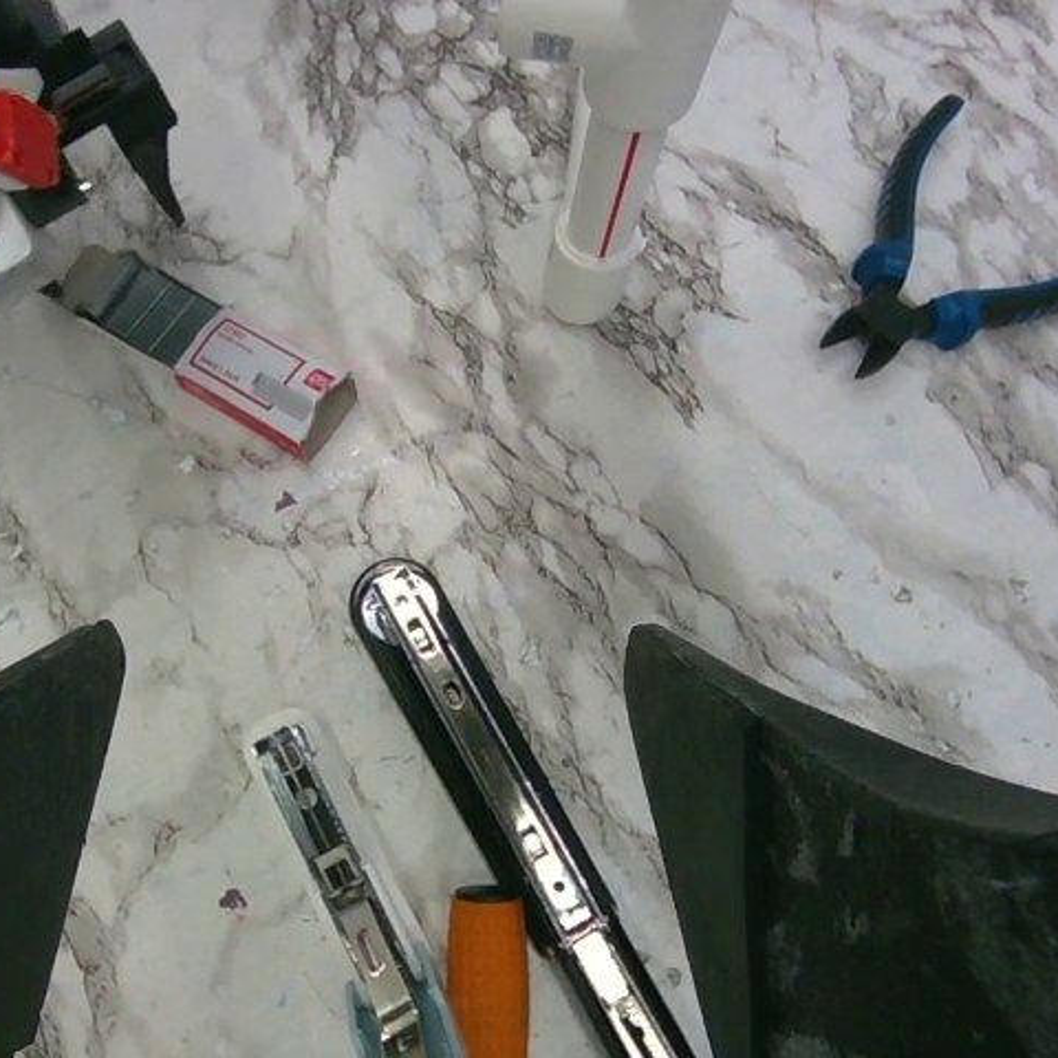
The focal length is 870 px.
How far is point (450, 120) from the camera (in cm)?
41.5
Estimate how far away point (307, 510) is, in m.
0.35
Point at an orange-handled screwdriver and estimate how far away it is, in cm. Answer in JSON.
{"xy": [490, 986], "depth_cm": 27.2}
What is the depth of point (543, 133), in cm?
41.0
